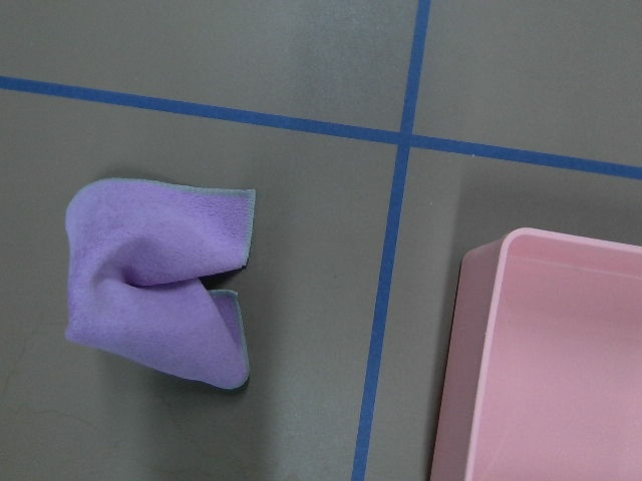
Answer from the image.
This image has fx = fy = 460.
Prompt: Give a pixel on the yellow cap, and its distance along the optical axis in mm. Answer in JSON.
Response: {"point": null, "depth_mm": null}

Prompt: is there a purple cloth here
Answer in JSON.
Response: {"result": true}

